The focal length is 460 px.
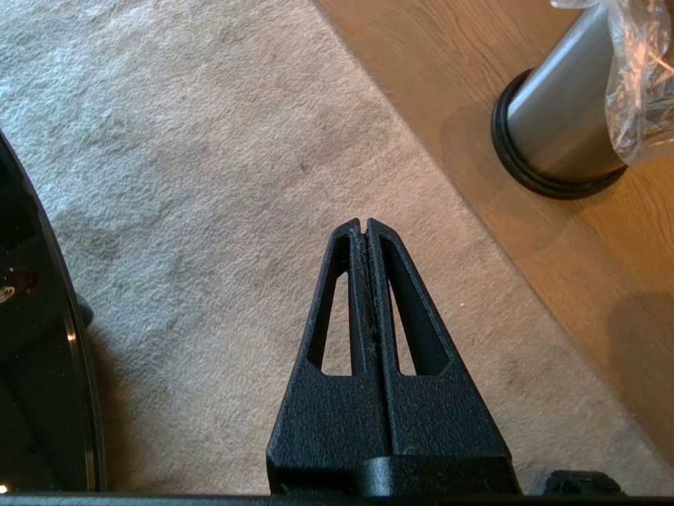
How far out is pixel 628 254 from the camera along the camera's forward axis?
0.737 metres

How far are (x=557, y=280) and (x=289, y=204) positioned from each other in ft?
1.429

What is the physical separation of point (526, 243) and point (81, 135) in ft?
2.417

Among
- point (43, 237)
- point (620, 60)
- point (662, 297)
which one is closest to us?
point (43, 237)

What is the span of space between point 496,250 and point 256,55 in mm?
514

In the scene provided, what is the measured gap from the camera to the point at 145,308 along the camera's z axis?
682 mm

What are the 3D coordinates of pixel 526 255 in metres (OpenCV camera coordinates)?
(0.296, 0.005, 0.730)

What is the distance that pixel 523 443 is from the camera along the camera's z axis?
2.182ft

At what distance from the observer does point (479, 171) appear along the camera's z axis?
75.8 cm

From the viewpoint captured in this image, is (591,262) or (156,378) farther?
(591,262)

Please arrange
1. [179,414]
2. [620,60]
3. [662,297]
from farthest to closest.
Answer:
1. [662,297]
2. [179,414]
3. [620,60]

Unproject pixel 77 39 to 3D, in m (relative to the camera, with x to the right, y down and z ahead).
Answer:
(-0.446, -0.367, 0.777)

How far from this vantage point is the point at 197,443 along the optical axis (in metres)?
0.645

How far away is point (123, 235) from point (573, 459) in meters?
0.750

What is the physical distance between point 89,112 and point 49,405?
0.645 meters

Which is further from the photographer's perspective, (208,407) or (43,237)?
(208,407)

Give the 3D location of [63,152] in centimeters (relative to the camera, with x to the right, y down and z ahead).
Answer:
(-44.4, -16.3, 73.2)

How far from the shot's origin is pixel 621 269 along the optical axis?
732mm

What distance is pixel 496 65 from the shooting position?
0.806 metres

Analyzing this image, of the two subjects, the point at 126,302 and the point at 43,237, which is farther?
the point at 126,302

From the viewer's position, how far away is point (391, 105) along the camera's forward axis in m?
0.778

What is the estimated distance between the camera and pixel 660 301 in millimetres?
723

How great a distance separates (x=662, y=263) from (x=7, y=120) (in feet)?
3.542
